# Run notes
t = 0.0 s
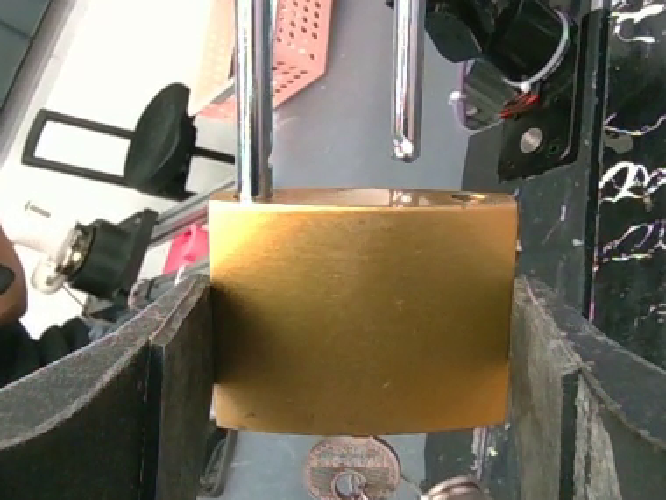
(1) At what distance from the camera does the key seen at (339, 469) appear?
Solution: Around 0.163 m.
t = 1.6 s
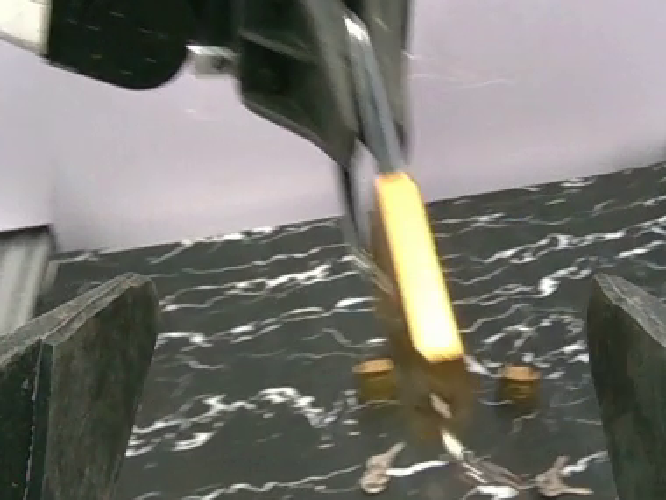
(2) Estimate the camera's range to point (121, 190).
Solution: It's roughly 0.846 m from the lens.
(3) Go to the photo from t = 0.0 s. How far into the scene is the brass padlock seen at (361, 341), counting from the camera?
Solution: The depth is 0.142 m.
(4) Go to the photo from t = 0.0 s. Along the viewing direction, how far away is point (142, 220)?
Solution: Estimated at 1.132 m.
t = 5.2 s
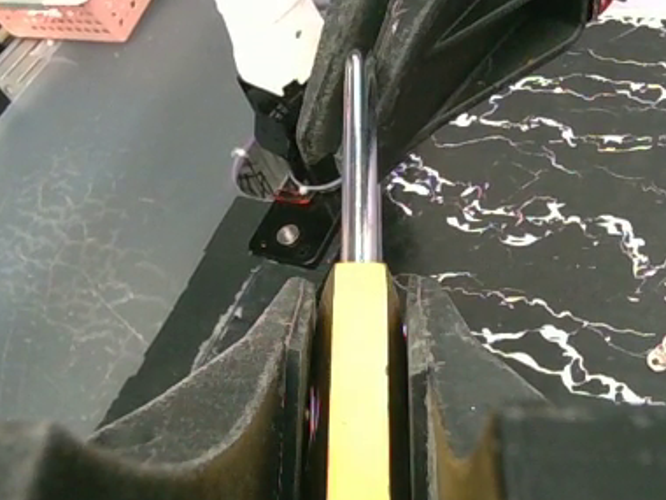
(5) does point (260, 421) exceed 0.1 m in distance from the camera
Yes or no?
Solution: No
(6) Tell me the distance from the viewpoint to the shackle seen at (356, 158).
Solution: The shackle seen at (356, 158) sits about 0.152 m away.
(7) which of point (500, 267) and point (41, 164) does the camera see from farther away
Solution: That would be point (41, 164).
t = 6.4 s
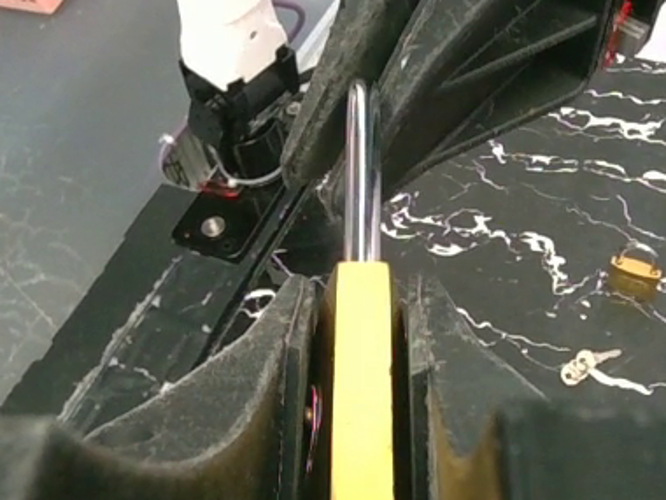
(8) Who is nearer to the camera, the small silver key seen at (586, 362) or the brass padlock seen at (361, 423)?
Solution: Should be the brass padlock.
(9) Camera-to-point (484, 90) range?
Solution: 0.186 m.
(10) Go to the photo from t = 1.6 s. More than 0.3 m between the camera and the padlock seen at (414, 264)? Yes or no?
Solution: No
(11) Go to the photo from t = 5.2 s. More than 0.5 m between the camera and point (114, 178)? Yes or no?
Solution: Yes
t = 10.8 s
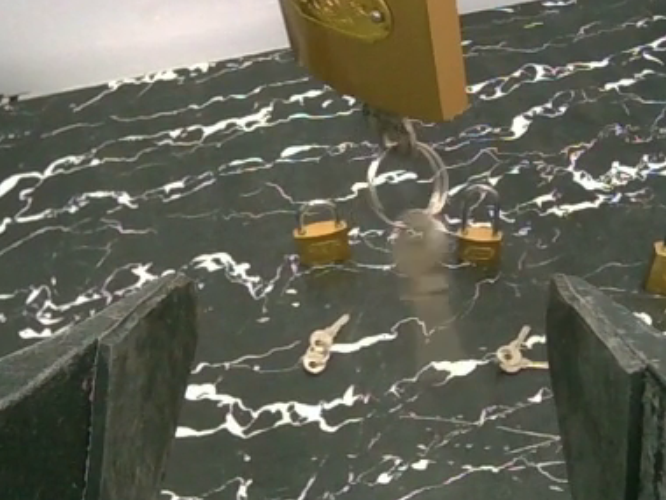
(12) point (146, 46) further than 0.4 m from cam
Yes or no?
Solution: Yes
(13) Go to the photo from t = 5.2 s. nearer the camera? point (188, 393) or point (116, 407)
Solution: Point (188, 393), by the look of it.
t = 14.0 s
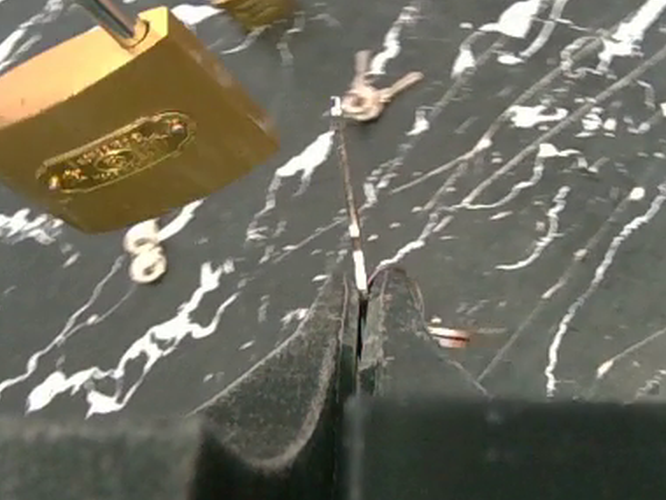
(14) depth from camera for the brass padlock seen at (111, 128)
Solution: It's about 0.159 m away.
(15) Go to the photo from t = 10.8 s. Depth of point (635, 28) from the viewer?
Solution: It's roughly 0.700 m from the lens.
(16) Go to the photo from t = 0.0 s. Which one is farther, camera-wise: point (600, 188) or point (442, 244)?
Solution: Farther: point (600, 188)
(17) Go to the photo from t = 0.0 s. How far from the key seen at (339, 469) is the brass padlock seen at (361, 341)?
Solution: Close to 0.036 m.
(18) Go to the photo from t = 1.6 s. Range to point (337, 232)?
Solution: Point (337, 232) sits about 0.818 m away.
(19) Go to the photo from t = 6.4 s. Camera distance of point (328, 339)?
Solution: I'd say 0.119 m.
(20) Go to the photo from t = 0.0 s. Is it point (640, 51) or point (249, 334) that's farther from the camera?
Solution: Farther: point (640, 51)
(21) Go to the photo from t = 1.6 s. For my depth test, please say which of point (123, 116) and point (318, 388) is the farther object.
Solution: Looks like point (123, 116).
